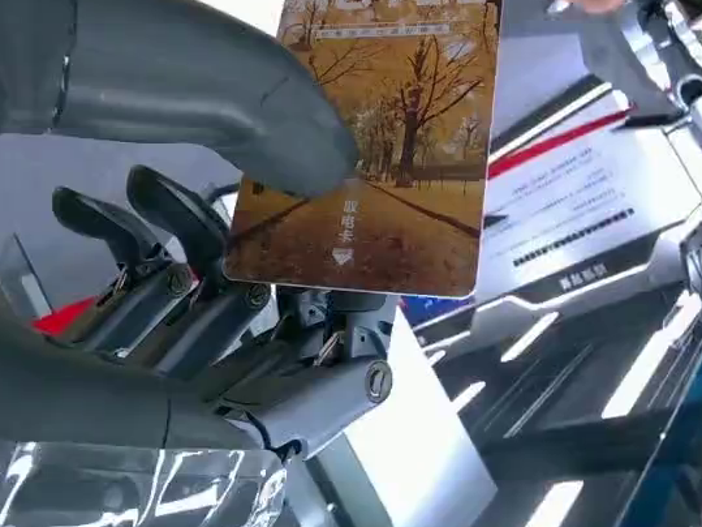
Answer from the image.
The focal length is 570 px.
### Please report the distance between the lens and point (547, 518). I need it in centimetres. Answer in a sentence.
From where the picture was taken, point (547, 518) is about 318.4 centimetres away.

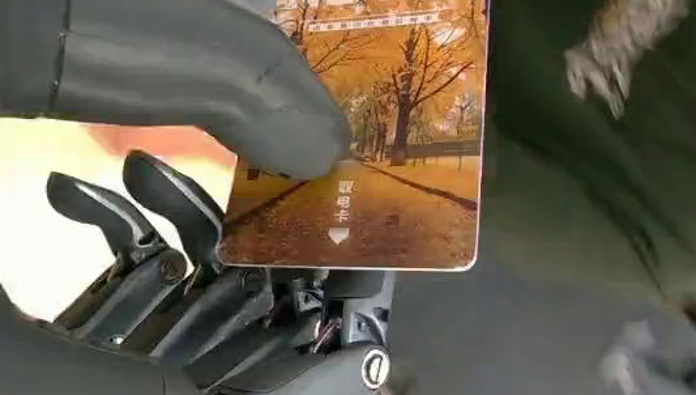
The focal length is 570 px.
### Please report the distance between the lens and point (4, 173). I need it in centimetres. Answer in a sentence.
From where the picture was taken, point (4, 173) is about 42.0 centimetres away.

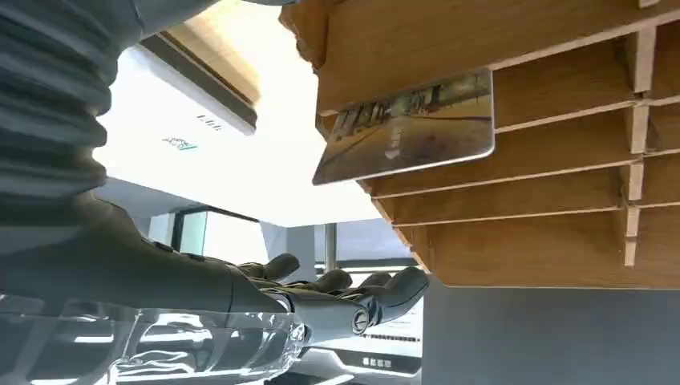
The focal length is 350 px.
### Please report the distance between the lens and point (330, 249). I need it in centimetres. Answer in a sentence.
From where the picture was taken, point (330, 249) is about 223.5 centimetres away.

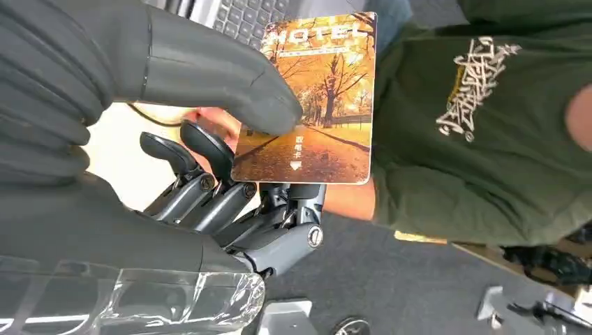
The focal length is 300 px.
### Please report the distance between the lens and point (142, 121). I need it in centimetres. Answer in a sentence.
From where the picture was taken, point (142, 121) is about 37.8 centimetres away.

